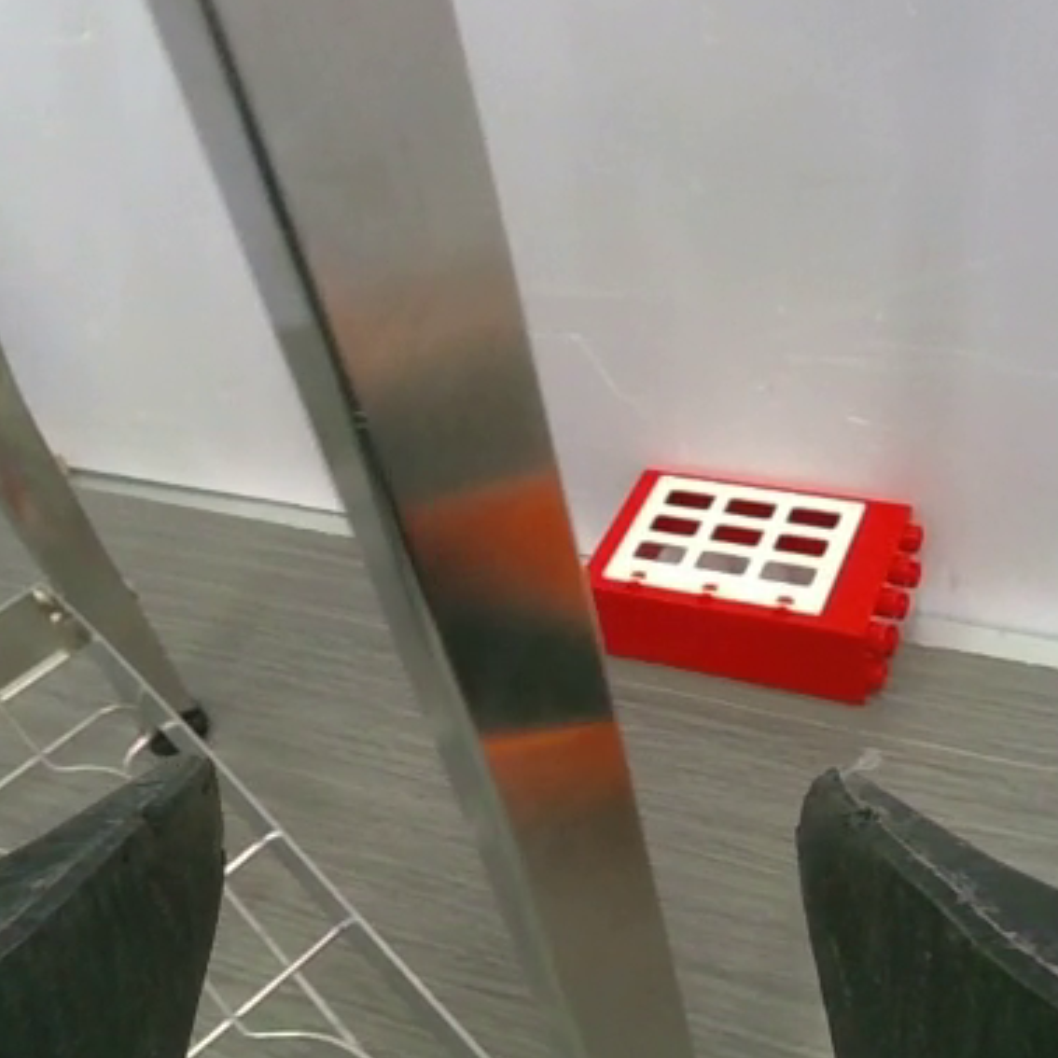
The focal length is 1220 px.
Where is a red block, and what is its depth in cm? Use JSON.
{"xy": [748, 575], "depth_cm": 38.8}
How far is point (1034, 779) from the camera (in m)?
0.353
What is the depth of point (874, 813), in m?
0.122
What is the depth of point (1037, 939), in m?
0.090
